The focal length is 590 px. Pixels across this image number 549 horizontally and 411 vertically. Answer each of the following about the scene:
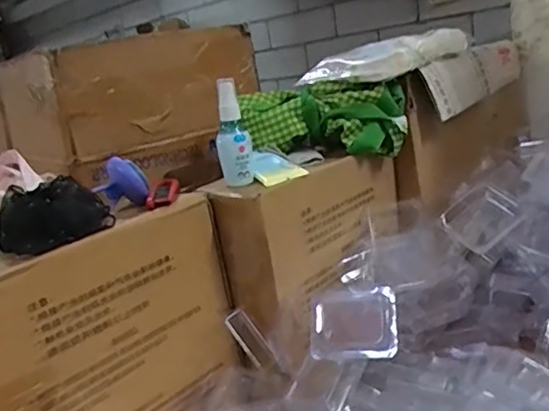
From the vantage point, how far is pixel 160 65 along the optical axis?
0.844m

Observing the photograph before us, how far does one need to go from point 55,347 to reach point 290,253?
265mm

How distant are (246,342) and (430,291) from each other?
0.229m

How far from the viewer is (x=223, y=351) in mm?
667

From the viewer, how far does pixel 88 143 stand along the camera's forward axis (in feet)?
2.604

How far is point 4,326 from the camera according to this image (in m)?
0.493

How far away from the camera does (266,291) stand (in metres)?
0.649

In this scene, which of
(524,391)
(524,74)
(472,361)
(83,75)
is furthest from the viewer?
(524,74)

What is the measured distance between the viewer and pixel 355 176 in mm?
766

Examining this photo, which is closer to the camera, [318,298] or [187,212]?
[187,212]

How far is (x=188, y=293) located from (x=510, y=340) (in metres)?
0.384

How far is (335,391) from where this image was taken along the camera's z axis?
1.969 feet

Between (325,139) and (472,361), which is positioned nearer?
(472,361)

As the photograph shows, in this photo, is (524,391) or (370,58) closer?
(524,391)

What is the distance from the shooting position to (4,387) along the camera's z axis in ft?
1.631

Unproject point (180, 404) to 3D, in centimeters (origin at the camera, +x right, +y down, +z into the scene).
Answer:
(-10.2, 21.5, 63.4)

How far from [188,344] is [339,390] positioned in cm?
17.0

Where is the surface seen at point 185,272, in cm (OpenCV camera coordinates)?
(-9.7, 7.3, 63.8)

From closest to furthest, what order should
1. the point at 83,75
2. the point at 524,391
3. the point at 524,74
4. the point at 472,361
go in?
the point at 524,391
the point at 472,361
the point at 83,75
the point at 524,74

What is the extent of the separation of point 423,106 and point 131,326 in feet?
1.592

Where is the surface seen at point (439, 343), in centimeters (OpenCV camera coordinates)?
(19.7, 16.6, 70.2)

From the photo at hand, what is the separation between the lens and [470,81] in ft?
2.809

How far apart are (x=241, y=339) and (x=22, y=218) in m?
0.257
